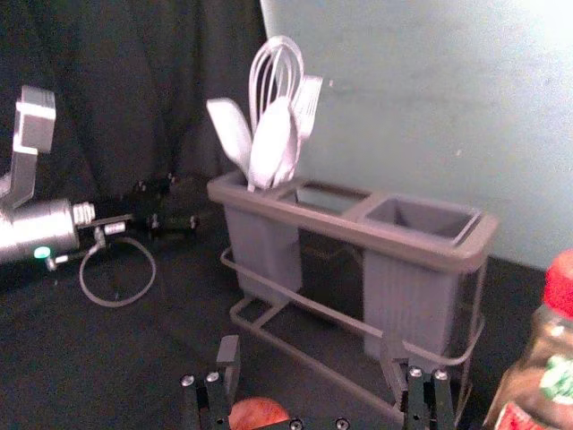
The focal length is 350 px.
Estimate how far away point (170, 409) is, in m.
0.310
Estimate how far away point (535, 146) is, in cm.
62.9
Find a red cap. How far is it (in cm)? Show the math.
Position in the image: (558, 297)
Edge pixels: (558, 256), (558, 312)
Apparent size = 312 - 256 = 56 px
Physical size ≈ 2.9 cm
Distance from the camera = focal length · physical size / apparent size = 350 · 2.9 / 56 = 18.1 cm
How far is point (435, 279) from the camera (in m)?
0.212
